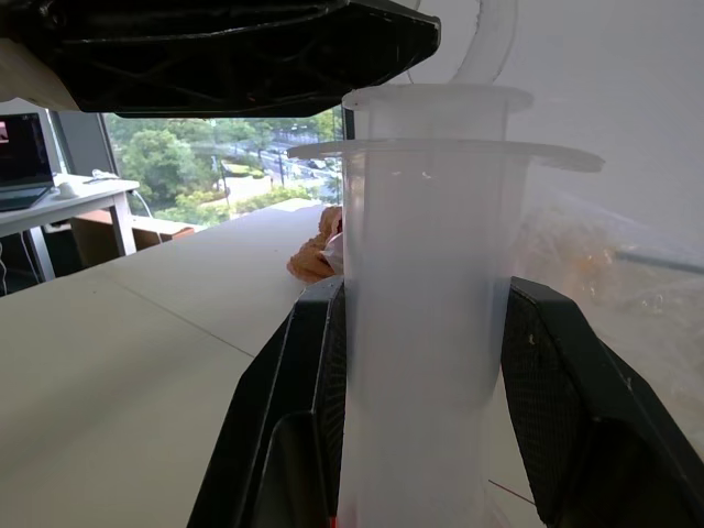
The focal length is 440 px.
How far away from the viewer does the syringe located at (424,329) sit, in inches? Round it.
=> Roughly 3 in
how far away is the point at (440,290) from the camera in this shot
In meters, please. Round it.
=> Roughly 0.08 m
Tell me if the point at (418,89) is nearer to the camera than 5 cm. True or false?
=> False
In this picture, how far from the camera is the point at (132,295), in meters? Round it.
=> Roughly 0.52 m
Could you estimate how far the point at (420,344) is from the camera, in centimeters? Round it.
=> Roughly 9 cm
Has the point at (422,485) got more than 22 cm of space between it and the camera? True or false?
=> False
